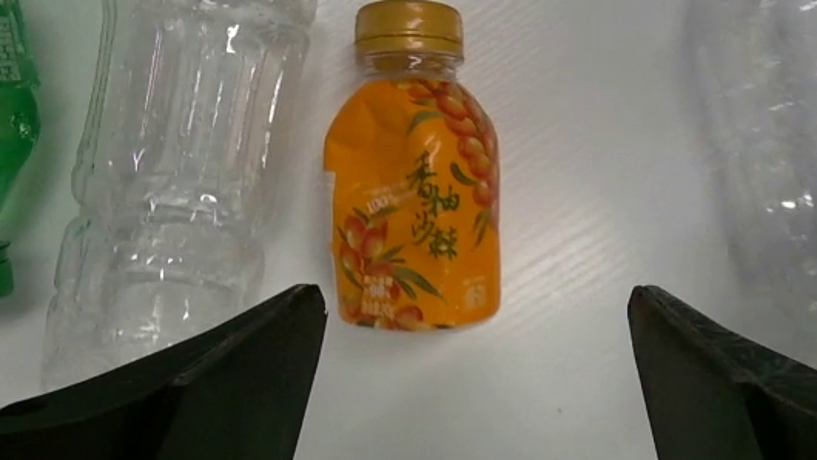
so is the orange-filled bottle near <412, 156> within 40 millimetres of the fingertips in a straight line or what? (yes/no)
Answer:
no
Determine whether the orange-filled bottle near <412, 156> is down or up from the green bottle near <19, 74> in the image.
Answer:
down
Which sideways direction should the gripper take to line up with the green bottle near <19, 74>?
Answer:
left
